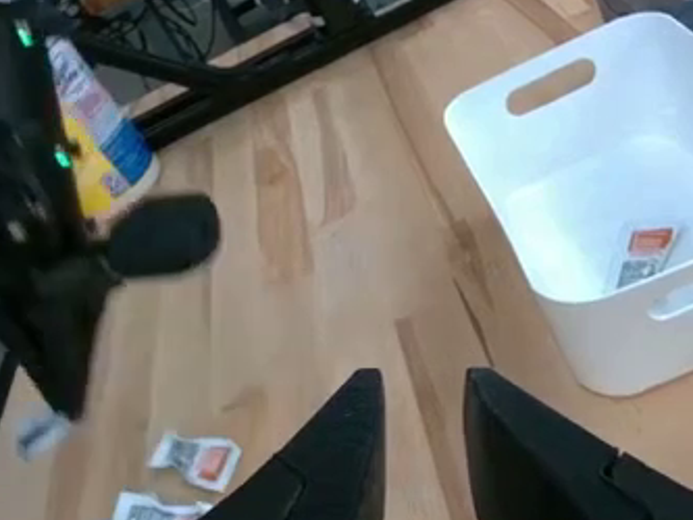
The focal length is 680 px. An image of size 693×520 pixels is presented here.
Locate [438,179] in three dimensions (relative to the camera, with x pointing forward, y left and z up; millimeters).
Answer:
(503, -68, 59)

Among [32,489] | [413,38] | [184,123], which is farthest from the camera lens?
[184,123]

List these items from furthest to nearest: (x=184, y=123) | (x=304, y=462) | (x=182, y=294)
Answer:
(x=184, y=123), (x=182, y=294), (x=304, y=462)

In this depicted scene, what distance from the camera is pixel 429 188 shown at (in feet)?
1.642

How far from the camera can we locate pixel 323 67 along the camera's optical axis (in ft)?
2.438

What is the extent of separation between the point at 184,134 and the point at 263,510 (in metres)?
0.748

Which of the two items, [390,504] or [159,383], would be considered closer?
[390,504]

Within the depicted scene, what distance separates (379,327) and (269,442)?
0.313 feet

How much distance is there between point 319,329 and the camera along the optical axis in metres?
0.442

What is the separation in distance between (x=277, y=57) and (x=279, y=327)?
39.6 centimetres

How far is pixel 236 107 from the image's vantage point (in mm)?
763

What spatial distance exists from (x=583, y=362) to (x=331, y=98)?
445 millimetres

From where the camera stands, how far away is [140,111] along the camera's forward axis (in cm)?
83.6

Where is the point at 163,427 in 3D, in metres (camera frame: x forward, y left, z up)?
(0.440, 0.118, -0.109)

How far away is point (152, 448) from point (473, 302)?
0.726 ft

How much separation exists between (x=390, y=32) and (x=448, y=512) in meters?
0.557

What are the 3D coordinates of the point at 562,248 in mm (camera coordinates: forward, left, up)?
(395, -128, 7)

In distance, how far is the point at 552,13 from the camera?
0.610 metres

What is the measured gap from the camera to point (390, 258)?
0.461 m

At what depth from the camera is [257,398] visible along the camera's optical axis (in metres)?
0.422

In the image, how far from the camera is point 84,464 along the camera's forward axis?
0.447 metres

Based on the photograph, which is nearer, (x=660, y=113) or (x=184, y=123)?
(x=660, y=113)

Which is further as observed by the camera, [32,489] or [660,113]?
[32,489]
